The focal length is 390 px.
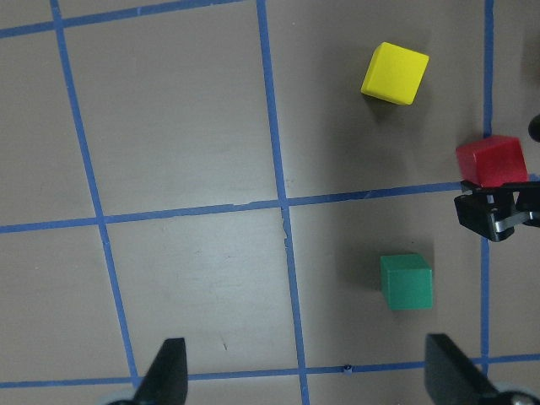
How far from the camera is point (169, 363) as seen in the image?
126 millimetres

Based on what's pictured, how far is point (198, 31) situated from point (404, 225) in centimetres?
33.4

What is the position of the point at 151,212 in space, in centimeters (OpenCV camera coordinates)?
(-15.5, 1.0, 50.1)

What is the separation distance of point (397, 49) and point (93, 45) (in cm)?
34.4

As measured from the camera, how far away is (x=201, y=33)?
1.465 ft

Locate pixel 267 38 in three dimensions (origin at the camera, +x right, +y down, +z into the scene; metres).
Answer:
(-0.006, -0.187, 0.443)

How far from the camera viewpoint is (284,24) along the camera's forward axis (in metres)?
0.438

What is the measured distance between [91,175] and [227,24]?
249mm

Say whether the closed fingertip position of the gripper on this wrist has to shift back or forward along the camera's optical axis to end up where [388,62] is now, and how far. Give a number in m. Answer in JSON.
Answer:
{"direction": "forward", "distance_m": 0.233}

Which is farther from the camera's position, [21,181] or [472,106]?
[21,181]

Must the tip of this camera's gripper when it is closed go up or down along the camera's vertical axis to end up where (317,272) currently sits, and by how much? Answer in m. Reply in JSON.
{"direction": "down", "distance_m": 0.031}

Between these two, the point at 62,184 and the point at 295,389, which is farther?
the point at 295,389

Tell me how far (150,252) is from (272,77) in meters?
0.271

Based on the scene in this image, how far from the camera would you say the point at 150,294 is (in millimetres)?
529

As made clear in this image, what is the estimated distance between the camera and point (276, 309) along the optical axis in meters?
0.519

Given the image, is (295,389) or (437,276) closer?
(437,276)

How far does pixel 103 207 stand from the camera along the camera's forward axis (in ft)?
1.656

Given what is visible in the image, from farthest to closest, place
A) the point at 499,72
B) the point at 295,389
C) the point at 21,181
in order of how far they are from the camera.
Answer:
the point at 295,389 > the point at 21,181 > the point at 499,72

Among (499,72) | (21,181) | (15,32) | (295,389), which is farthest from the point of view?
(295,389)

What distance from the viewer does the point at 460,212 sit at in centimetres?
37.4

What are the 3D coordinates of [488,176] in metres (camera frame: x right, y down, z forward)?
(0.227, -0.029, 0.411)

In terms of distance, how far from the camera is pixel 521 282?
0.486m

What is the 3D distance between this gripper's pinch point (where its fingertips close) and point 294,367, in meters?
0.413

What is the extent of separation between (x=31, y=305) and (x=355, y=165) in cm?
48.2

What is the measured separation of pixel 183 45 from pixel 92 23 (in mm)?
110

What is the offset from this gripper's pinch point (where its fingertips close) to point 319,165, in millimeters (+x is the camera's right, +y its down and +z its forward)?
(44, -104, 311)

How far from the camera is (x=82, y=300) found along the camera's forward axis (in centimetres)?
53.9
